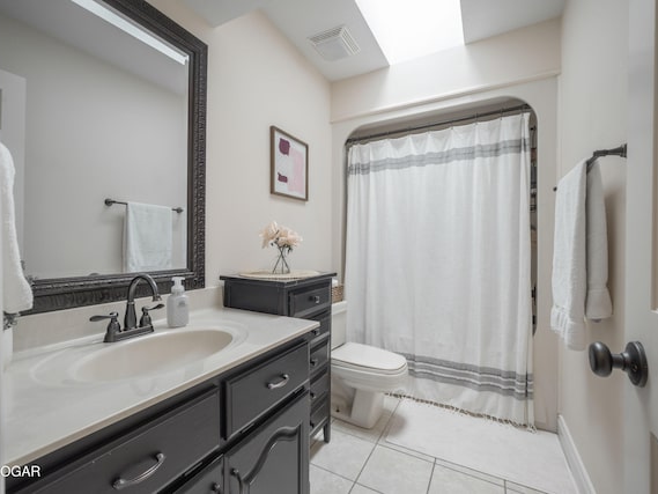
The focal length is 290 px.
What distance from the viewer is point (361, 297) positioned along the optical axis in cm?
237

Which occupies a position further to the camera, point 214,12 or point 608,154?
point 214,12

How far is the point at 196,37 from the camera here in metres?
1.35

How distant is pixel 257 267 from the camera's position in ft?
5.64

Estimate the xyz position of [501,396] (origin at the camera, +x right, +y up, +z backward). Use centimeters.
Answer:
(111, -96, -191)

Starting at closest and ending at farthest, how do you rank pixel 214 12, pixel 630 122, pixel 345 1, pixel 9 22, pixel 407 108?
pixel 630 122, pixel 9 22, pixel 214 12, pixel 345 1, pixel 407 108

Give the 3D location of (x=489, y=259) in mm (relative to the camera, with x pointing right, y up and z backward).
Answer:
(1072, -86, -1973)

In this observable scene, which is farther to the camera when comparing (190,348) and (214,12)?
(214,12)

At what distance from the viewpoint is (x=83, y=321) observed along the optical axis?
96 cm

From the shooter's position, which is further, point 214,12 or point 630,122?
point 214,12

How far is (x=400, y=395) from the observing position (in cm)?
220

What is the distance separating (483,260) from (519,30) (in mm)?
1460

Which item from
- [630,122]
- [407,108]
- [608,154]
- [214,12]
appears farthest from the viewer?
[407,108]

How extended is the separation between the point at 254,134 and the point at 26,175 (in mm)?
1062

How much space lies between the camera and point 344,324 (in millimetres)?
2150

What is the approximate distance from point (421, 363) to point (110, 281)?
78.0 inches

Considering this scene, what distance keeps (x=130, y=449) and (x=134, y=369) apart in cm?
45

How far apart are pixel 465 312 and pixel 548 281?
520mm

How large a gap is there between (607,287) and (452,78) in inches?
63.3

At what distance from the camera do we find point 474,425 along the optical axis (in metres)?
1.87

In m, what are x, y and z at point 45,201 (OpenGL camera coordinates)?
(-0.89, 0.14, -0.90)

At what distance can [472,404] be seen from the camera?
6.53 feet

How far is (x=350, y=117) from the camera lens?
7.84 feet
